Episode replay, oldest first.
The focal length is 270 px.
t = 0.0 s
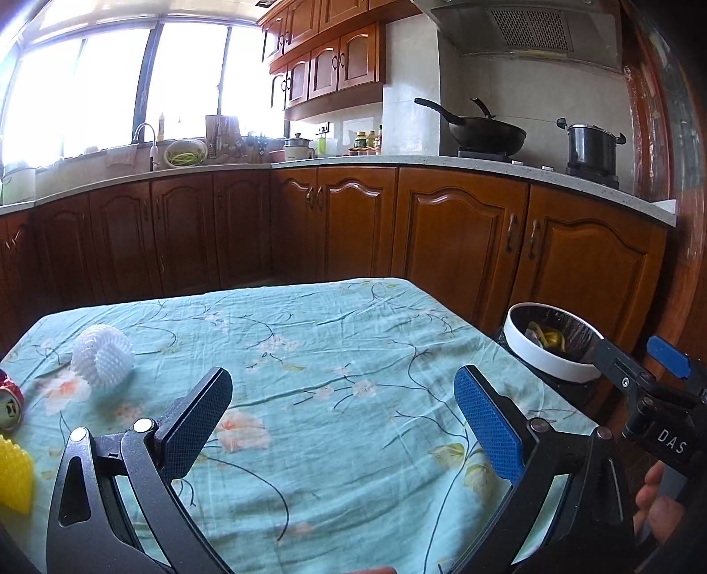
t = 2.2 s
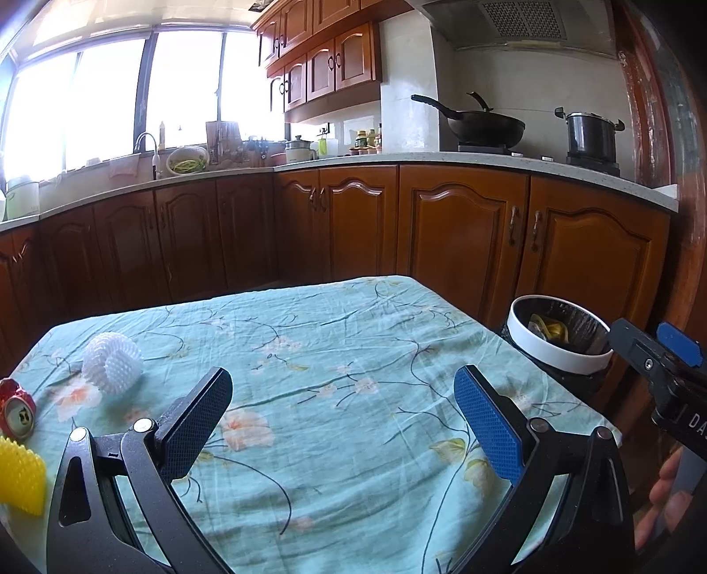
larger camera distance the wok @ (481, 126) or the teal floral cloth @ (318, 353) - The wok.
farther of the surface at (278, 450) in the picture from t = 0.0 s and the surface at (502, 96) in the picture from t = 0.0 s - The surface at (502, 96) in the picture from t = 0.0 s.
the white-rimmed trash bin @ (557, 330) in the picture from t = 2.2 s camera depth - 273 mm.
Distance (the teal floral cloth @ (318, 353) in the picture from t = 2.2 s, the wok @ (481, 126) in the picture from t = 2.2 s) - 913 mm.
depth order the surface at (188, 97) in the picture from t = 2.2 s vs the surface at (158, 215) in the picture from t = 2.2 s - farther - The surface at (188, 97) in the picture from t = 2.2 s.
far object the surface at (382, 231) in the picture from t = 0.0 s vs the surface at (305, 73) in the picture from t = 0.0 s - The surface at (305, 73) in the picture from t = 0.0 s.
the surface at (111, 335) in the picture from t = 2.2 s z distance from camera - 228 mm.
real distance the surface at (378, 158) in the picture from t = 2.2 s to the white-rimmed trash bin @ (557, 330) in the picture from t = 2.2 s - 827 mm.
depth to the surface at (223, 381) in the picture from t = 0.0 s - 99 mm.
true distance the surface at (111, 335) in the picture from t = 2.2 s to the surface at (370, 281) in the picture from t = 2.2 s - 455 mm.
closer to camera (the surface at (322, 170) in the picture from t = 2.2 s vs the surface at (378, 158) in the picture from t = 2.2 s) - The surface at (378, 158) in the picture from t = 2.2 s.
